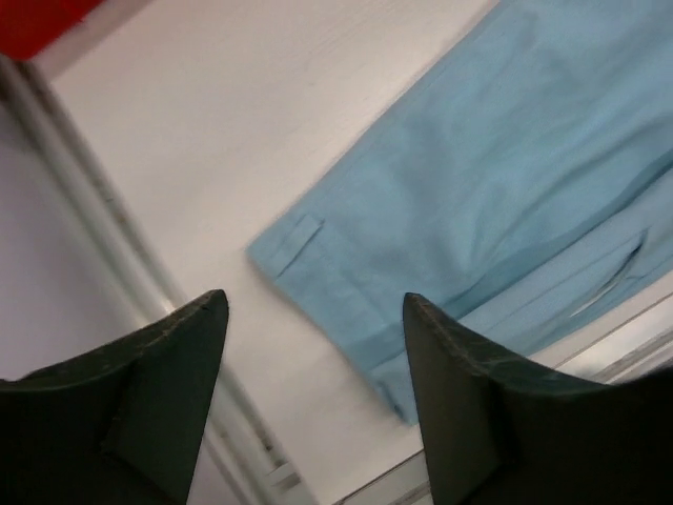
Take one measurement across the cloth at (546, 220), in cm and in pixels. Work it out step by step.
True size ≈ 19.3 cm
Opposite edges: (416, 83), (622, 300)
Size in pixels = √((622 − 416)² + (300 − 83)²) = 299 px
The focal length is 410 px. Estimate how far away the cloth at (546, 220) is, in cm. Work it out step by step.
Depth = focal length × true size ÷ size in pixels = 410 × 19.3 ÷ 299 = 26.5 cm
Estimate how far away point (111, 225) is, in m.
0.30
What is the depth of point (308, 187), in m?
0.29
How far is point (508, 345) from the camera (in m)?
0.27
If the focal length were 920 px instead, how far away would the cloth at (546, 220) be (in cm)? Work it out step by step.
Depth = focal length × true size ÷ size in pixels = 920 × 19.3 ÷ 299 = 59.4 cm
